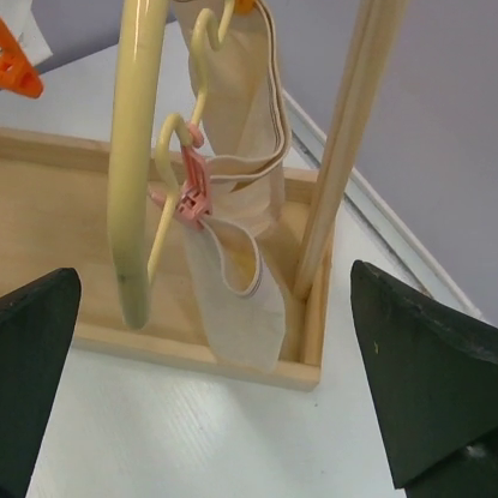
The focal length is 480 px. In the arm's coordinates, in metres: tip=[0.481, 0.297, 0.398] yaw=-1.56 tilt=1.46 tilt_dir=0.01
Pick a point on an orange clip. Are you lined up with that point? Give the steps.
Orange clip: pixel (13, 72)
Going straight down, the gripper lands at: (220, 446)
Gap right in the image ~ -0.103 m
Gap up in the image ~ 0.124 m
Image right, in the arm's axes = (cos(yaw), sin(yaw)) = (cos(-1.56), sin(-1.56)) = (0.011, -1.000)
Image up, in the arm's axes = (-sin(yaw), cos(yaw)) = (1.000, 0.011)
Move = gap right * image right + gap up * image up = -0.103 * (0.011, -1.000) + 0.124 * (1.000, 0.011) = (0.123, 0.104) m
Goal = tip + move = (0.481, 0.297) + (0.123, 0.104) = (0.604, 0.401) m
Distance to move = sqrt(0.123**2 + 0.104**2) = 0.161 m
Lined up (within 0.02 m)? 0.161 >= 0.02, so no
